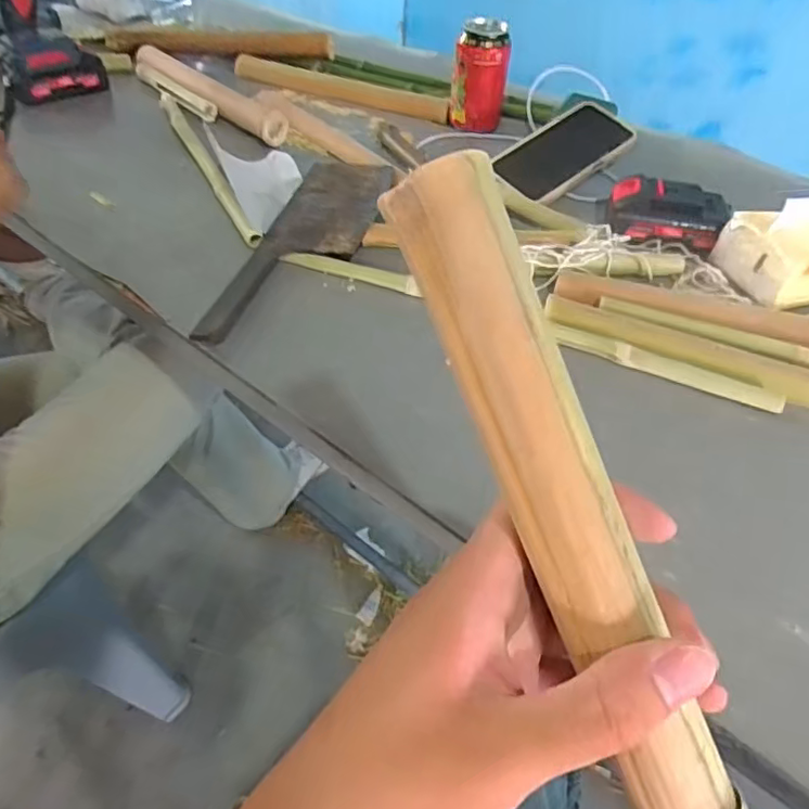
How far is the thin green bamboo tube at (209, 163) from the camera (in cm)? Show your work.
Edges: (161, 93), (257, 244)
Physical span parallel to the image plane ≈ 19.0 cm
Span in pixels = √((257 - 161)² + (244 - 93)²) = 179 px
Focal length ≈ 640 px
Distance from the camera = focal length × physical span / span in pixels = 640 × 19.0 / 179 = 67.9 cm
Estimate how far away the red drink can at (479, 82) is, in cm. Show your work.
Edges: (487, 18), (472, 132)
Physical span parallel to the image plane ≈ 13.6 cm
Span in pixels = √((487 - 472)² + (132 - 18)²) = 115 px
Distance from the camera = focal length × physical span / span in pixels = 640 × 13.6 / 115 = 75.7 cm
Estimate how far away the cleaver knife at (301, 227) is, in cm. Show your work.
Edges: (346, 163), (213, 345)
Physical span parallel to the image plane ≈ 20.7 cm
Span in pixels = √((346 - 213)² + (345 - 163)²) = 225 px
Distance from the camera = focal length × physical span / span in pixels = 640 × 20.7 / 225 = 58.9 cm
